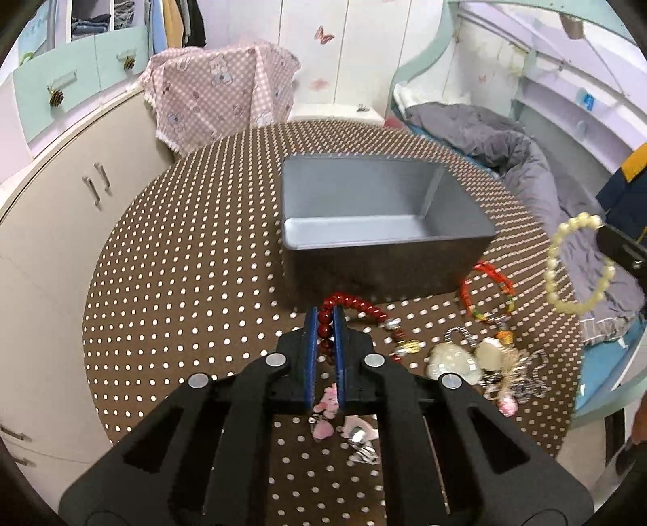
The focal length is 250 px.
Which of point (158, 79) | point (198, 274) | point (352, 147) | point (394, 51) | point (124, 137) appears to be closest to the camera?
point (198, 274)

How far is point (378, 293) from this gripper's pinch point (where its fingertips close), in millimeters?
50

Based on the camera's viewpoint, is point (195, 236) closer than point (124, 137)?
Yes

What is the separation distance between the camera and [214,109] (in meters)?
0.784

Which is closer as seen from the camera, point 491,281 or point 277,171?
point 491,281

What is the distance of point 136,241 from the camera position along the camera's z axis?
195 mm

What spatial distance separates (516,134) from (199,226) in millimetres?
1209

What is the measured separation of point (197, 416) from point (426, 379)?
7.1 cm

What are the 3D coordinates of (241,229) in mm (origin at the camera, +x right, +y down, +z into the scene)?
(-75, -20, 217)

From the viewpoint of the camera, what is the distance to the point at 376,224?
229mm

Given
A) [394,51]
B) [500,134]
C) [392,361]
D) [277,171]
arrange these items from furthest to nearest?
[394,51] > [500,134] > [277,171] > [392,361]

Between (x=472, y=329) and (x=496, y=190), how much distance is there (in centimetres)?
26.1

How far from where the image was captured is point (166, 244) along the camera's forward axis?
198 millimetres

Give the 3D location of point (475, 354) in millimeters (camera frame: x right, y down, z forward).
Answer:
(107, 74, 144)

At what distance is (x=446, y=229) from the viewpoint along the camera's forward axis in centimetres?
20.1

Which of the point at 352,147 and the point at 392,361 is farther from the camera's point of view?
the point at 352,147

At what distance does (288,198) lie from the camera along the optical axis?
0.204 meters

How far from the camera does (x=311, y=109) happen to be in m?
1.351

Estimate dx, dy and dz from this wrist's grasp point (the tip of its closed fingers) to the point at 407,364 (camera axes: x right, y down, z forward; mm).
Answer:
(54, 40, 16)

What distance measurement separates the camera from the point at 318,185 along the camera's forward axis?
19.9cm

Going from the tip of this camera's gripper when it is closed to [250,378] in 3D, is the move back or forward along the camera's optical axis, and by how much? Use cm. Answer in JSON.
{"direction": "back", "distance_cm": 6.2}

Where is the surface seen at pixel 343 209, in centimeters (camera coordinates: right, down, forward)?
(1.6, -3.7, 22.4)

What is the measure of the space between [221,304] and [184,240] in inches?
3.17

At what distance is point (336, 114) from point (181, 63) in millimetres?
913

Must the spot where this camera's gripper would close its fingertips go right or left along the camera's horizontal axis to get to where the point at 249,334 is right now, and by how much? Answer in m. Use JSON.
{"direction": "left", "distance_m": 0.049}

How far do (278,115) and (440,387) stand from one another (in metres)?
1.319

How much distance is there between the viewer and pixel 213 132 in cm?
84.9
